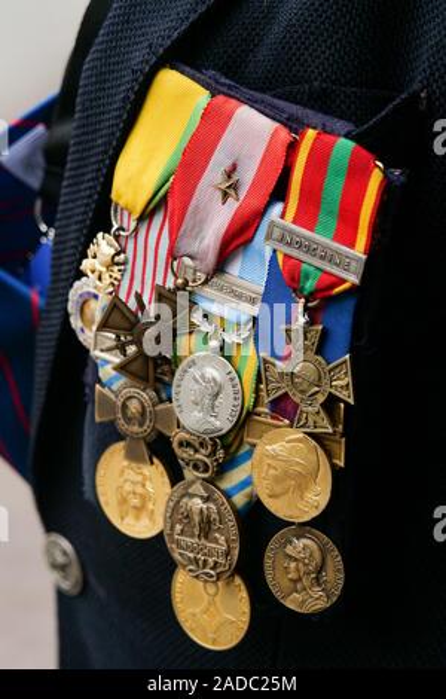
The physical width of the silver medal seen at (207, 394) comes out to 3.0 cm.
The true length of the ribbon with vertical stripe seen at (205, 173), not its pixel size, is 5.7 cm.
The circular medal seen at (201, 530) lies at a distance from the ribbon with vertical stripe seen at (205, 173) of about 12.8 cm.
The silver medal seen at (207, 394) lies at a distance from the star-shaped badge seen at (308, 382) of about 4.2 cm.
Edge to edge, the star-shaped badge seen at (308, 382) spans 3.8 cm.
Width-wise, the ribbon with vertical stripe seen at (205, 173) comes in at 3.4 cm.
